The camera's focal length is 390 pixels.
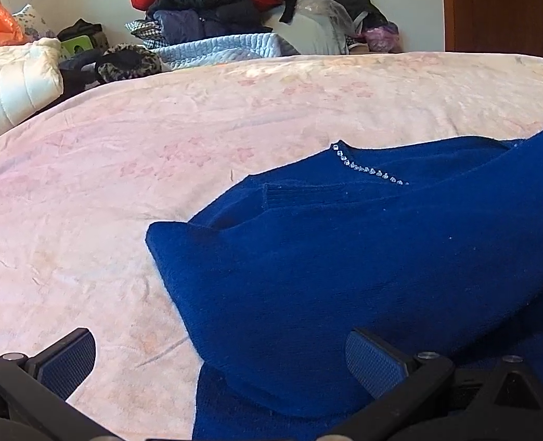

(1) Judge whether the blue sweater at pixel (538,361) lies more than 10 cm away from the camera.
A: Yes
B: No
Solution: A
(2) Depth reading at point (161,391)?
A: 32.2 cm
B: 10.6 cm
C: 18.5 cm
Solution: C
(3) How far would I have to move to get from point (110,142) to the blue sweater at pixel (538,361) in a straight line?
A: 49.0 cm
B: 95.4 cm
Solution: A
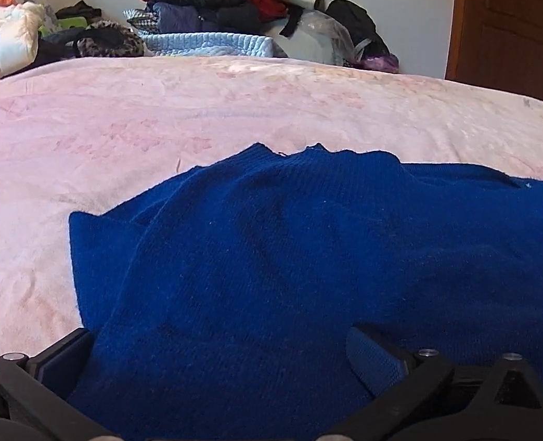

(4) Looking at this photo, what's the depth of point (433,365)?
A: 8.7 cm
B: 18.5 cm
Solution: A
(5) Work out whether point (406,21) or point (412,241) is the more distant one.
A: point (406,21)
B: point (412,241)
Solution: A
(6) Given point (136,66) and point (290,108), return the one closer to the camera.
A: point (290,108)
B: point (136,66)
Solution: A
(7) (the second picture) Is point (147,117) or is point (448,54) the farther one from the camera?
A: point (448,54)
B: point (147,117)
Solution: A
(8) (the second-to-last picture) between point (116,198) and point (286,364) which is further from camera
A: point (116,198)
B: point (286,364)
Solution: A
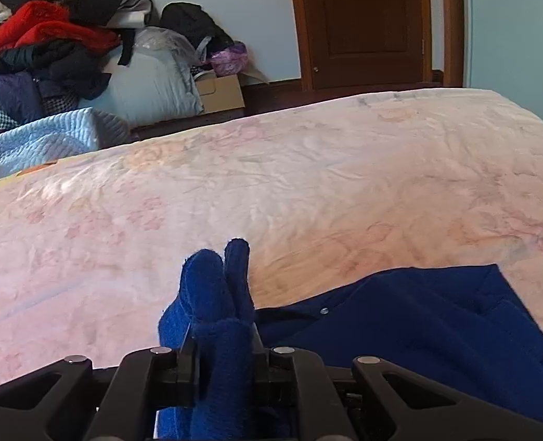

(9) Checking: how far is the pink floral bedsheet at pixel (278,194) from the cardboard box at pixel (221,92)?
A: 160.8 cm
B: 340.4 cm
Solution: A
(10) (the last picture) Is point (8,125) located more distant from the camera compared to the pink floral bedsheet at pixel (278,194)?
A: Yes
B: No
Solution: A
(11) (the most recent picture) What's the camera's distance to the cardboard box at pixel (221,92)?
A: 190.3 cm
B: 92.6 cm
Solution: A
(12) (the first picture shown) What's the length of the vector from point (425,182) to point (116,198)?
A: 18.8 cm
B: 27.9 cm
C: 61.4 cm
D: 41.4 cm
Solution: B
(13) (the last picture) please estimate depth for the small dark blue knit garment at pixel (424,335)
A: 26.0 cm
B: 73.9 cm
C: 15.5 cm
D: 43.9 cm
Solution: A
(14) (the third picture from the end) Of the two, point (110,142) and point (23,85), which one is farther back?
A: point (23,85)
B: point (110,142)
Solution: A
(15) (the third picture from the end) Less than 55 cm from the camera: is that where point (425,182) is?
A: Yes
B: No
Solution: A
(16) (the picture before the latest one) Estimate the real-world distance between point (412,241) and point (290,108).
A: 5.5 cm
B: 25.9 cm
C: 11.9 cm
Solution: B
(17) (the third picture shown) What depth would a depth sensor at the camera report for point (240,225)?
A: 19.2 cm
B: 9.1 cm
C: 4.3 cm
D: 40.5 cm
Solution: D
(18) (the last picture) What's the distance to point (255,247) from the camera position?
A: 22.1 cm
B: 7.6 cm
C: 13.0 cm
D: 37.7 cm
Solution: D
